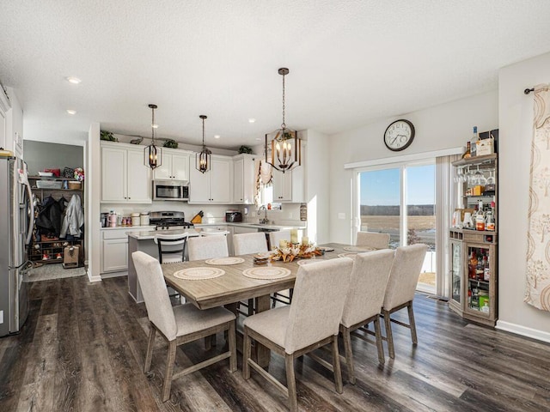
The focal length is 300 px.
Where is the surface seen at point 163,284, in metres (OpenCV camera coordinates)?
(-0.70, 0.50, 1.87)

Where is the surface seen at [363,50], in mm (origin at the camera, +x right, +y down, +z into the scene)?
(795, -1393, 2641)

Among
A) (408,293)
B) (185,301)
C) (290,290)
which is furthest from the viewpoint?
(185,301)

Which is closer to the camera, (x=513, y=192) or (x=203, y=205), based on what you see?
(x=513, y=192)

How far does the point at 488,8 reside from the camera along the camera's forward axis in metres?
2.09

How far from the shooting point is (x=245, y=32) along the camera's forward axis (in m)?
2.36

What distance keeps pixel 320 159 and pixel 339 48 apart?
2.93m

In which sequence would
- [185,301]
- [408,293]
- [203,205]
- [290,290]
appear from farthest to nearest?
1. [203,205]
2. [185,301]
3. [290,290]
4. [408,293]

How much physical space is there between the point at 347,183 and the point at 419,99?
6.01ft

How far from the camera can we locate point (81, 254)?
616 centimetres

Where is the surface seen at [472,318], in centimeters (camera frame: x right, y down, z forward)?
(216, 123, 324)

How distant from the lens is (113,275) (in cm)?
521

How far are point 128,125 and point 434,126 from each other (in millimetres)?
4835

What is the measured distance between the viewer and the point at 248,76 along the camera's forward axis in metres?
3.16

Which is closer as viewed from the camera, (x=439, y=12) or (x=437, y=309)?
(x=439, y=12)

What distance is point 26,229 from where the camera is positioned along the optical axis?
319 cm

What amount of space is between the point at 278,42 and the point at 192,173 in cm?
419

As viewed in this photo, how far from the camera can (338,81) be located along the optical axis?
3.29m

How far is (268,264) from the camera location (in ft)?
8.50

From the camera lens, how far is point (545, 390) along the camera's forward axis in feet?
6.67

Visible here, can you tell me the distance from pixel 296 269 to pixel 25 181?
3.08 m

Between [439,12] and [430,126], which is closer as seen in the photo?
[439,12]

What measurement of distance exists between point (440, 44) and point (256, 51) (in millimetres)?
1593
